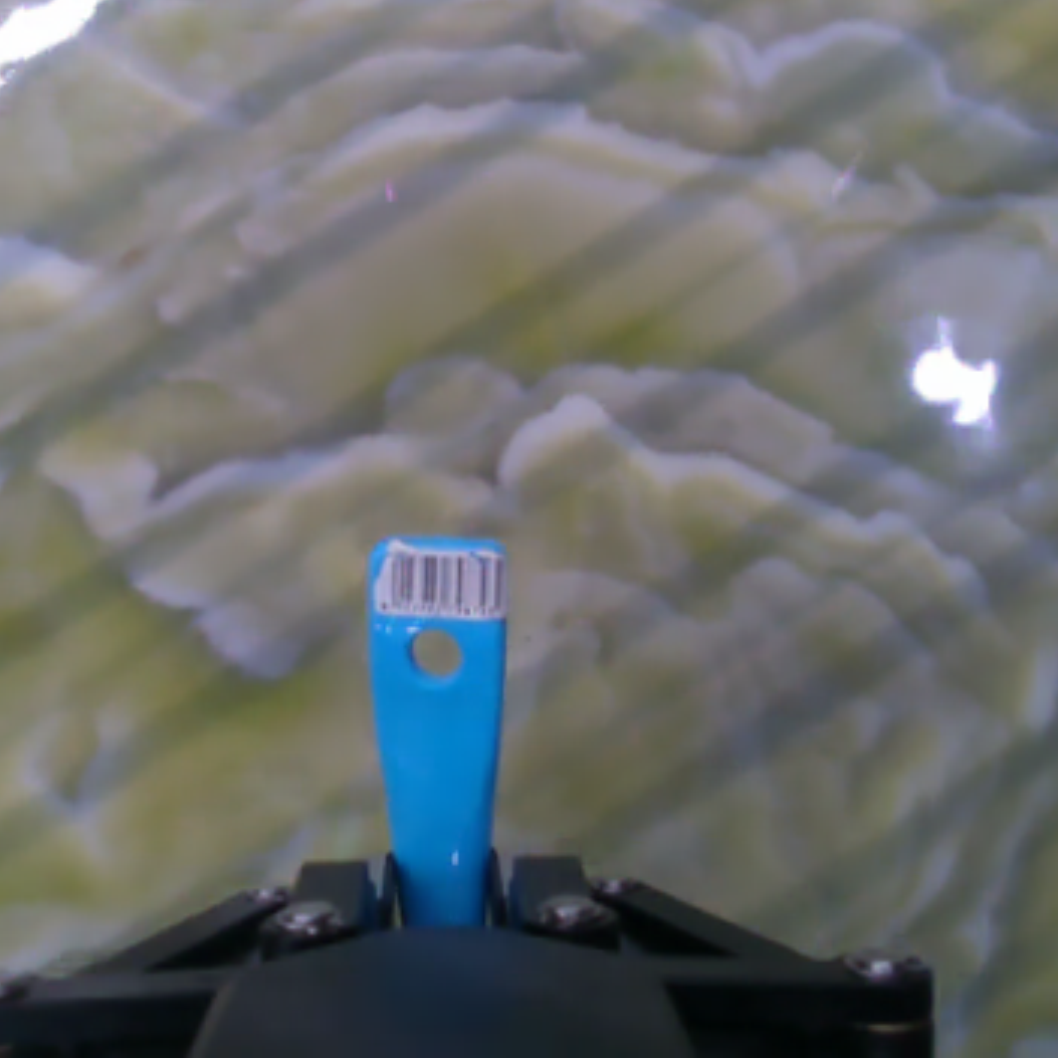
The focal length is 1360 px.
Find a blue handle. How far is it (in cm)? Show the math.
Location: (435, 574)
Endpoints: (378, 730), (498, 730)
Span in the image = 498 - 378 = 120 px
Physical span ≈ 1.4 cm
Distance = focal length · physical span / span in the image = 1360 · 1.4 / 120 = 15.9 cm
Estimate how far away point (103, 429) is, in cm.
33.9
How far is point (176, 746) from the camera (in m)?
0.336
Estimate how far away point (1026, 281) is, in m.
0.341
